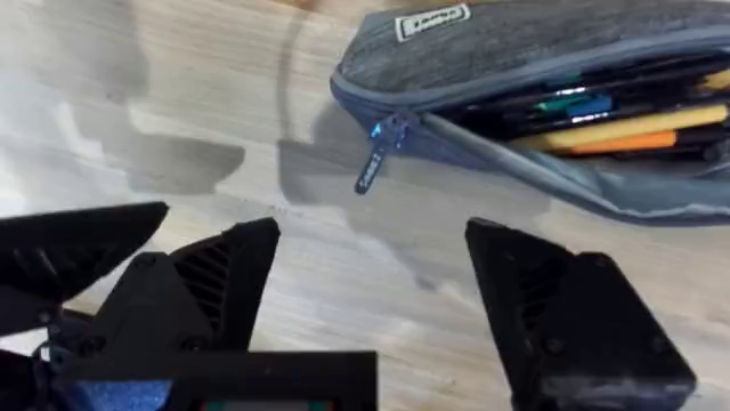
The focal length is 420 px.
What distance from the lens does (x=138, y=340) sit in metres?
0.11

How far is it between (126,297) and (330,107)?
0.609 feet

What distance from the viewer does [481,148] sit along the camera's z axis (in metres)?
0.19

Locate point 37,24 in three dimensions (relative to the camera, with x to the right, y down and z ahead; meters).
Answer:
(-0.221, -0.116, 0.276)

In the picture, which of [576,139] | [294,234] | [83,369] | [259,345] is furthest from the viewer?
[259,345]

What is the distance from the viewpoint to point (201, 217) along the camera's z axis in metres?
0.32

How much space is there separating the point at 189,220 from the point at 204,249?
0.618 ft

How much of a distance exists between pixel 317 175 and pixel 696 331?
12.30 inches

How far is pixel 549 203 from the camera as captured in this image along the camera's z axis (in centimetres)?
29.1

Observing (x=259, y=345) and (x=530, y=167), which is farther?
(x=259, y=345)

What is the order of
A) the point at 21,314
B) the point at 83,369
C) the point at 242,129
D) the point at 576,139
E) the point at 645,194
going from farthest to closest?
the point at 242,129, the point at 576,139, the point at 645,194, the point at 21,314, the point at 83,369

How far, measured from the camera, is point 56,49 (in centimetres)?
28.1

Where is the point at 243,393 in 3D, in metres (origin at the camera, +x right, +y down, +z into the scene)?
(-0.028, 0.043, 0.092)

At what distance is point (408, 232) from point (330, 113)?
0.10 metres

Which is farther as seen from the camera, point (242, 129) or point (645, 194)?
point (242, 129)

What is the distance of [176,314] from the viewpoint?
0.12 m

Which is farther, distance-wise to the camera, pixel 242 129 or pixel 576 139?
pixel 242 129

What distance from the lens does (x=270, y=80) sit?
0.906ft

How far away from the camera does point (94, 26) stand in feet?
0.90

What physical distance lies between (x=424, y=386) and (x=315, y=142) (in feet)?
0.77

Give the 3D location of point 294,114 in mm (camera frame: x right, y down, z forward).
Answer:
(-51, -57, 284)

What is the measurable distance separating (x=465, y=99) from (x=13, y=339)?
1.535 ft

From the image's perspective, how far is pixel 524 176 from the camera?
7.44 inches
